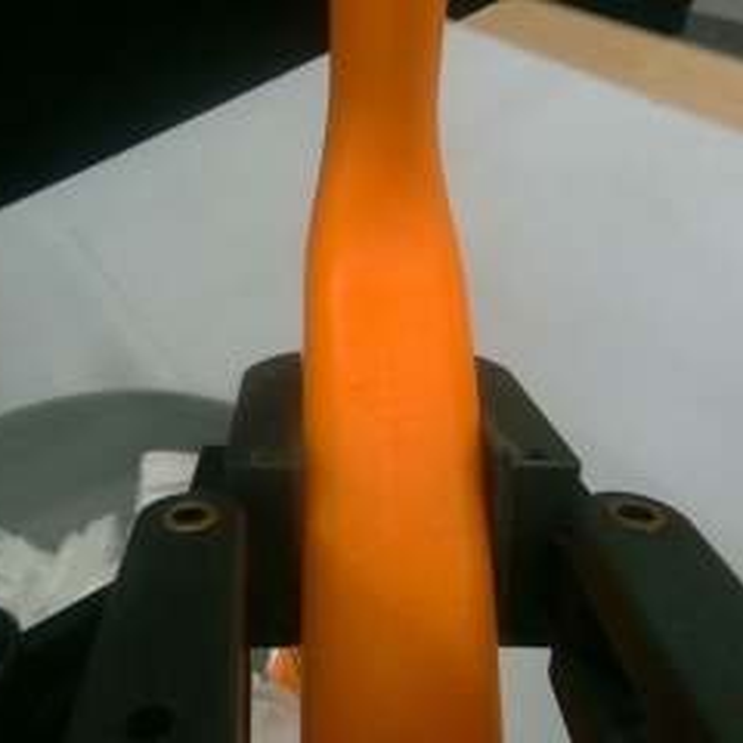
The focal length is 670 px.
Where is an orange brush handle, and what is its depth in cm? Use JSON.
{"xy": [400, 676], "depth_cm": 7.4}
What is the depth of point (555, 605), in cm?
7.8
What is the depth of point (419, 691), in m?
0.07
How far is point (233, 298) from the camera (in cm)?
31.2
